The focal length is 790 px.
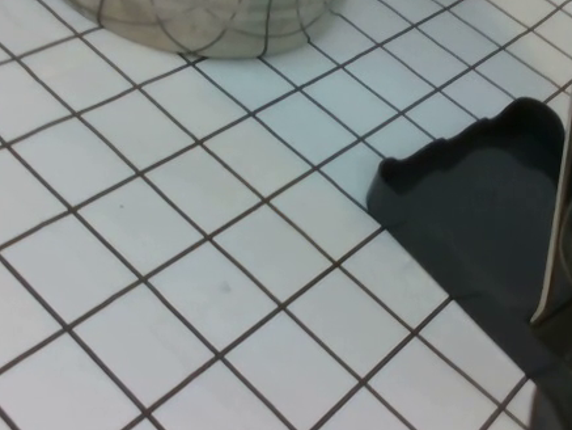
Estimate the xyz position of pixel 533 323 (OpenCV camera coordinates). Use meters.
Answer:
(0.119, 0.052, 0.387)

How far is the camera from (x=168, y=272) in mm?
352

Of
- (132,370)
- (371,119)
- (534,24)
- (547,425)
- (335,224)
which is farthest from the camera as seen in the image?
(534,24)

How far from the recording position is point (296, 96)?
45.4 cm

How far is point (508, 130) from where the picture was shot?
1.551 feet

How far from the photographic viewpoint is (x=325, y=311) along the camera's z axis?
36.1cm

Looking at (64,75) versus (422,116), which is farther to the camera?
(422,116)

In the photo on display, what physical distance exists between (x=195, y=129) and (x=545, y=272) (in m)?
0.20

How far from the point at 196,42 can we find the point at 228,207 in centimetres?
10.9

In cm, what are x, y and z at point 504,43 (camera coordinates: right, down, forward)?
(14.9, -11.6, 54.8)

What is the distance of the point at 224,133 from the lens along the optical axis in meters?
0.42

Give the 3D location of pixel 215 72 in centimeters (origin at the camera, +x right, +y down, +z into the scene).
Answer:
(-4.0, -8.0, 44.9)

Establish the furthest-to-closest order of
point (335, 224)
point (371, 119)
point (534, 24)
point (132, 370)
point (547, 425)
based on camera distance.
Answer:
1. point (534, 24)
2. point (371, 119)
3. point (335, 224)
4. point (132, 370)
5. point (547, 425)

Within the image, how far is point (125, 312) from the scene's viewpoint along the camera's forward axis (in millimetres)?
333

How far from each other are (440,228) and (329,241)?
2.45 inches

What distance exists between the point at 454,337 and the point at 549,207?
11.9cm

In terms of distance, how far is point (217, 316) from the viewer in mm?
344

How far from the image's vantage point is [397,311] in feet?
1.22

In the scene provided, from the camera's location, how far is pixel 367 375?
34.5cm

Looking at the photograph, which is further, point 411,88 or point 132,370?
point 411,88

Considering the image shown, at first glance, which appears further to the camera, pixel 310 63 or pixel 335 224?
pixel 310 63

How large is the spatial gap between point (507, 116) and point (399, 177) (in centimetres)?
9.3
